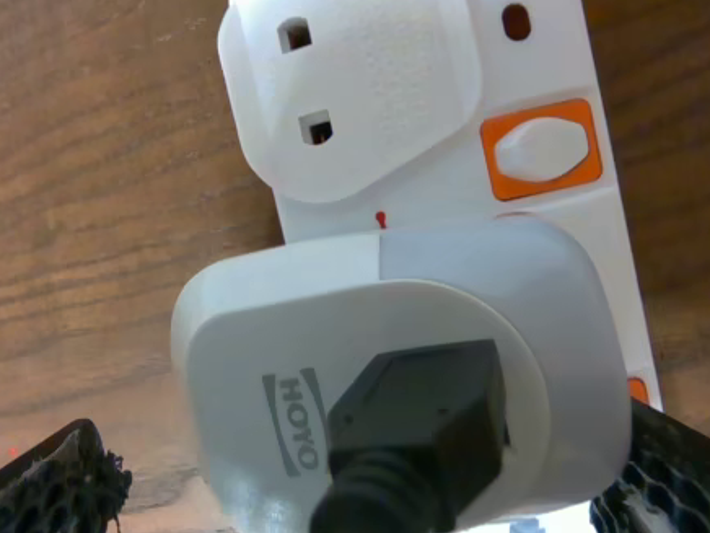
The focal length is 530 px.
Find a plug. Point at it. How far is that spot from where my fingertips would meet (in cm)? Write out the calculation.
Where the fingertips would meet: pixel (321, 450), depth ≈ 9.5 cm
Plug: pixel (350, 52), depth ≈ 9.7 cm
Forward = object depth − fingertip depth = 9.7 − 9.5 = 0.2 cm
Right of the fingertips ≈ 0.5 cm
Down from the fingertips ≈ -7.2 cm
Straight-line distance = √(forward² + right² + down²) = √(0.2² + 0.5² + (-7.2)²) = 7.2 cm
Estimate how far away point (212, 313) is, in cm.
8.0
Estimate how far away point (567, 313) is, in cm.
7.0
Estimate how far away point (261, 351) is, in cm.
7.8
